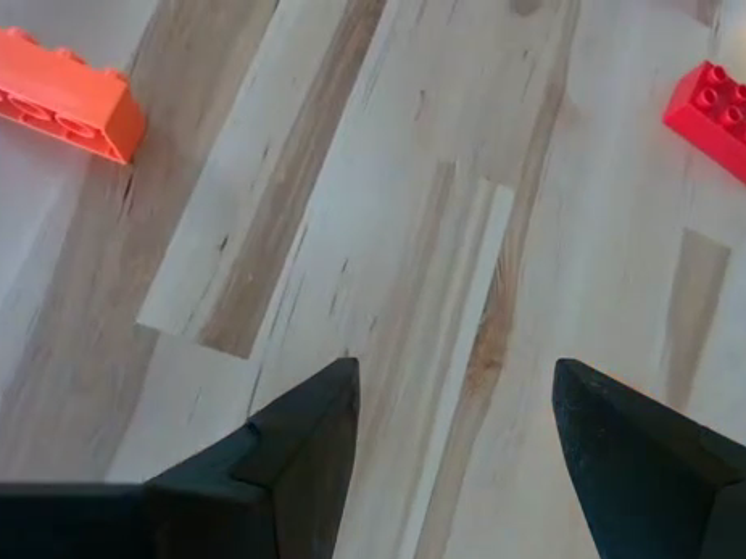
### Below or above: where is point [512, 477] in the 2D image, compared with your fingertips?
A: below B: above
A

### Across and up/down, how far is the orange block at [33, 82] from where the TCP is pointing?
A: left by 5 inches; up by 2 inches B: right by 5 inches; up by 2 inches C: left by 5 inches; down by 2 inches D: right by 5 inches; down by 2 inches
A

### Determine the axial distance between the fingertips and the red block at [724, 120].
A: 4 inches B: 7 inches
B

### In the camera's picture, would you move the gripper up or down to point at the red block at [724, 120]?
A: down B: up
B

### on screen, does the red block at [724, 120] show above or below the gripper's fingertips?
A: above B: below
A

